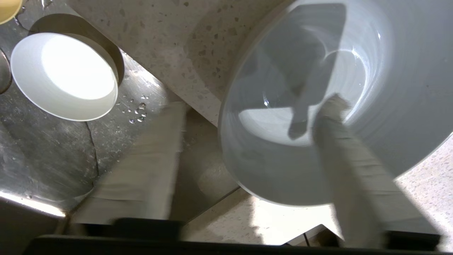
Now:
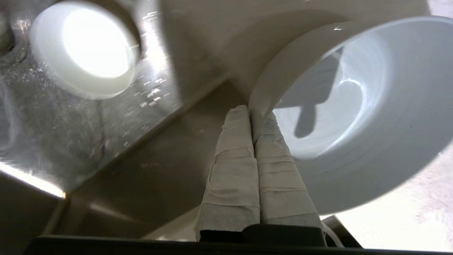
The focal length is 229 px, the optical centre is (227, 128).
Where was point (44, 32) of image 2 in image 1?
[22, 61]
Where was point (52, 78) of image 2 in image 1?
[36, 106]
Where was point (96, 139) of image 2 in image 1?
[88, 158]
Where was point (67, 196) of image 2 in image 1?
[67, 214]
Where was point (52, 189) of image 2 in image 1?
[52, 210]
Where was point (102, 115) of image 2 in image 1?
[92, 135]
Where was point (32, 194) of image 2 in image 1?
[32, 217]
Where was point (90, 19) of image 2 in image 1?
[67, 44]
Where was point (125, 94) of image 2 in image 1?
[113, 113]
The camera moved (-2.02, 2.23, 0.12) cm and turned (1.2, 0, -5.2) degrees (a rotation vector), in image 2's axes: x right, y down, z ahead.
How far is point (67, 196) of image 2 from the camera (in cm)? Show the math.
In image 1: (67, 214)
Lens distortion: small
Without the rotation = (67, 214) rotated by (-1.2, 0, 5.2) degrees = (58, 204)
Shift in x = 58 - 67 = -9 px, too small to triangulate
Estimated depth ≈ 50.7 cm
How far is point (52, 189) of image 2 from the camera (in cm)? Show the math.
In image 1: (52, 210)
Lens distortion: small
Without the rotation = (52, 210) rotated by (-1.2, 0, 5.2) degrees = (44, 199)
Shift in y = 199 - 189 = 10 px
Pixels from centre = 199 - 128 = 71 px
Depth = (focal length · move down - pixels from centre · move ahead) / shift = (229 · 2.23 - 71 · 0.12) / 10 = (510.67 - 8.52) / 10 = 502.15 / 10 = 50.2 cm
